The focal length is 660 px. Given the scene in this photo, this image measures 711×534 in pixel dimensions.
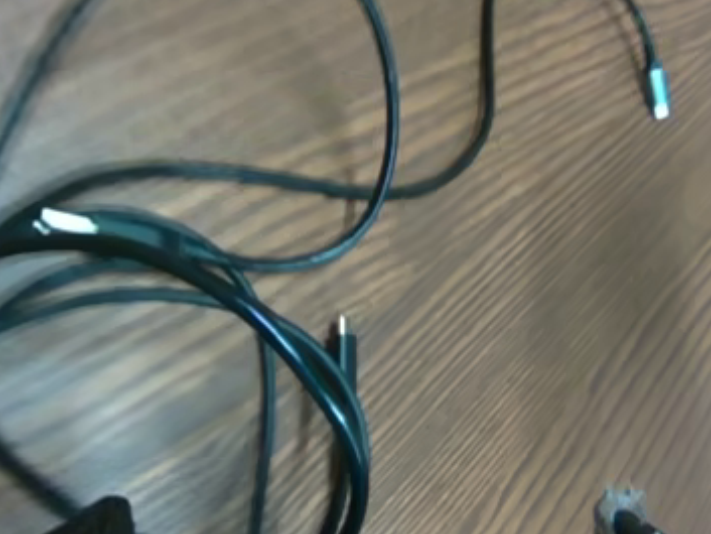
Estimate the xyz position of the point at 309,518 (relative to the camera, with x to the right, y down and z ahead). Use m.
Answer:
(-0.016, 0.087, 0.221)

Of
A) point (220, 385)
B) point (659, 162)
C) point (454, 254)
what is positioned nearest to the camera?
point (220, 385)

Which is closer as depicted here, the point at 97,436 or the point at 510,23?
the point at 97,436

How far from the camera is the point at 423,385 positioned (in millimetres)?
259

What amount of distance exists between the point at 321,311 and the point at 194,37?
10.8 centimetres

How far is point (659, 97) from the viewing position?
386 millimetres

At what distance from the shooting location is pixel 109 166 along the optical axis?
21.3cm

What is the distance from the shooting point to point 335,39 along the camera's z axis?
273 mm

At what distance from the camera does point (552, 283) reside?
0.312 m

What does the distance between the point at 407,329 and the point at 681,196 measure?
0.227 metres

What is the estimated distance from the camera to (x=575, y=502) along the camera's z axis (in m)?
0.289

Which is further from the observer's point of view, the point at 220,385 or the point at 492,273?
the point at 492,273

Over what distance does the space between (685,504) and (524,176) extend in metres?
0.192

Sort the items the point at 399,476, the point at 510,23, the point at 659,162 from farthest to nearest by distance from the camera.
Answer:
the point at 659,162, the point at 510,23, the point at 399,476

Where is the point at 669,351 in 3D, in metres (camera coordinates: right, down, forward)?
(0.172, 0.046, 0.350)

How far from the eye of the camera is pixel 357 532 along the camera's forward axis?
0.718ft

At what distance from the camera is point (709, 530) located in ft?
1.103

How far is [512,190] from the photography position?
0.311 meters

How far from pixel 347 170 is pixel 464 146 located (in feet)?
0.219

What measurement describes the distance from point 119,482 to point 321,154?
0.138 m

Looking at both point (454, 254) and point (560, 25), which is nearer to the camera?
point (454, 254)

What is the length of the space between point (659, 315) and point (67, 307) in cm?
29.7

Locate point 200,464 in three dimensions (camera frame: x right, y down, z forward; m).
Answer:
(-0.049, 0.063, 0.206)
